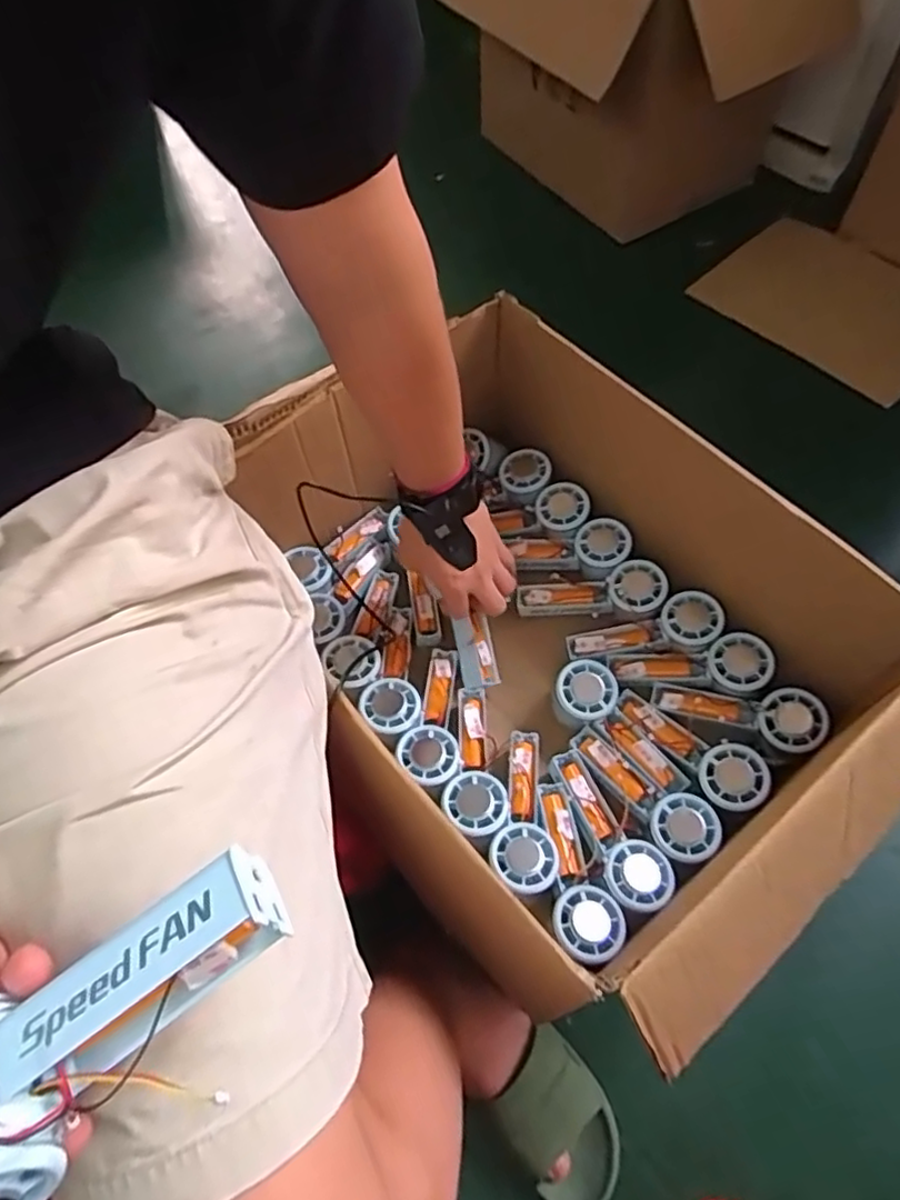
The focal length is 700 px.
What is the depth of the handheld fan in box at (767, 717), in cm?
65.9
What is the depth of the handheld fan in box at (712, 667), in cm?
68.6
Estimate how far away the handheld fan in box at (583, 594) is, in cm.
72.7
